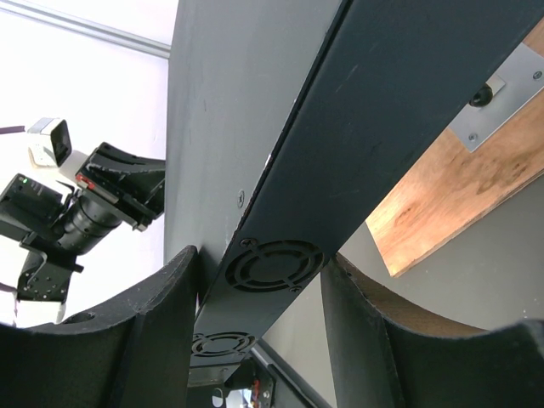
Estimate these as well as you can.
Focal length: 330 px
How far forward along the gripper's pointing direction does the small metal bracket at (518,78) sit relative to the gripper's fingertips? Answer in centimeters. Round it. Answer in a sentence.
The approach-axis offset between the TCP and the small metal bracket at (518,78) is 22 centimeters.
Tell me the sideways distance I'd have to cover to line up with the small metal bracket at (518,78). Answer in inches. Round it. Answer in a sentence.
The lateral move that lines the hand up with the small metal bracket at (518,78) is 10 inches right.
